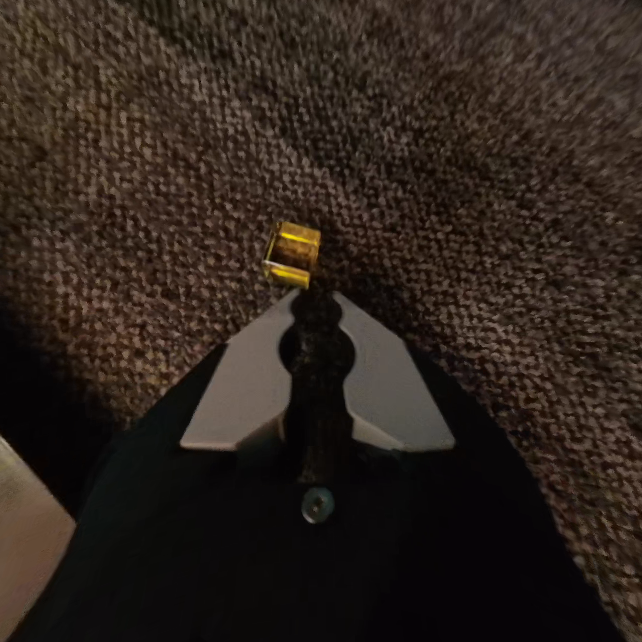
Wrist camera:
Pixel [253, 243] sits 16 cm from the camera.
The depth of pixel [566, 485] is 14 cm.
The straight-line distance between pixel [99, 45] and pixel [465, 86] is 25 cm.
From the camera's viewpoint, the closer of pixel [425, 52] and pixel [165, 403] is pixel [165, 403].
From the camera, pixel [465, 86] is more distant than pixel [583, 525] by 5 cm.
